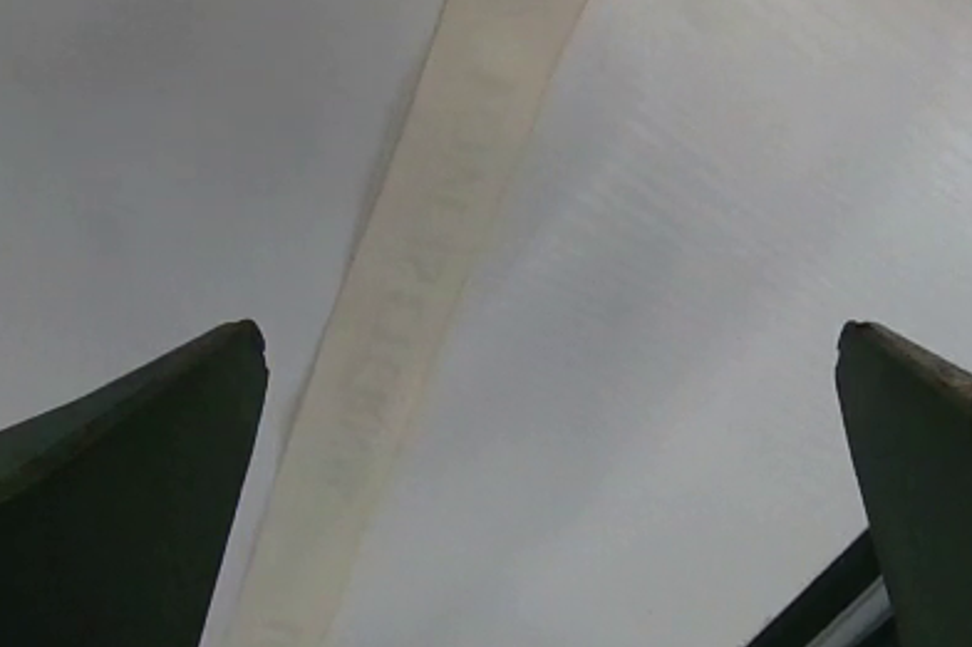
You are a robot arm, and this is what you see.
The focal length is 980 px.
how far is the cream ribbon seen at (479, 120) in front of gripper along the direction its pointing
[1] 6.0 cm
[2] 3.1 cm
[1] 6.0 cm
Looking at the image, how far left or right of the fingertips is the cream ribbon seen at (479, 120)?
Left: 1.5 cm.
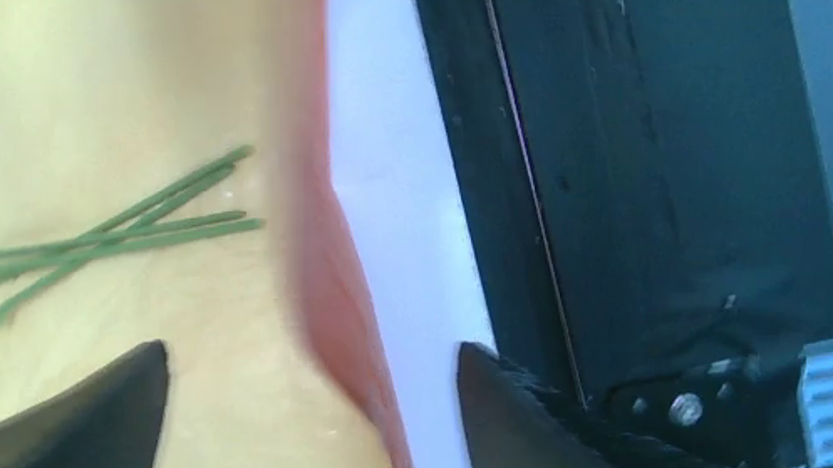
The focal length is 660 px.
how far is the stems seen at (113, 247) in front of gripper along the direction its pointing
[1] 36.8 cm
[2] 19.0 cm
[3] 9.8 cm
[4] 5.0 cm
[2] 19.0 cm
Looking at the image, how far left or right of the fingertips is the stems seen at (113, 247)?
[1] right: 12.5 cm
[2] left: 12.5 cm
[2] left: 12.5 cm
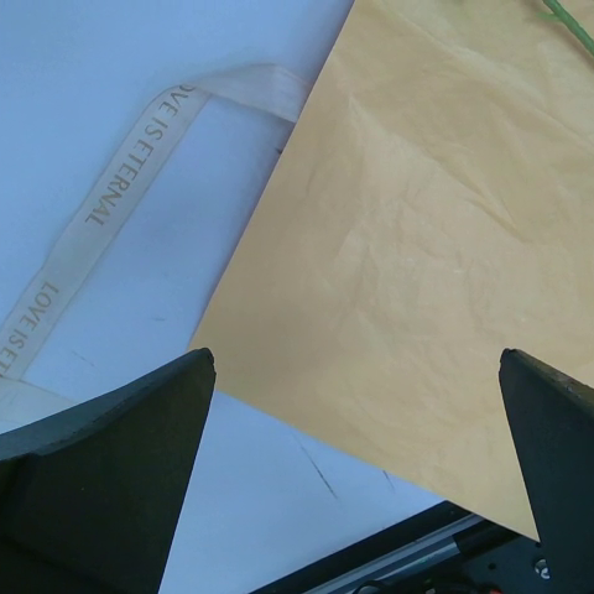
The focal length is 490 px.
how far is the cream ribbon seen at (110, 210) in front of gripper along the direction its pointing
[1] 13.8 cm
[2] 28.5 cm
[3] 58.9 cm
[1] 13.8 cm
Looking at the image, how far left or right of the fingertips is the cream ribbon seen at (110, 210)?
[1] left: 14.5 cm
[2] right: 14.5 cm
[1] left: 14.5 cm
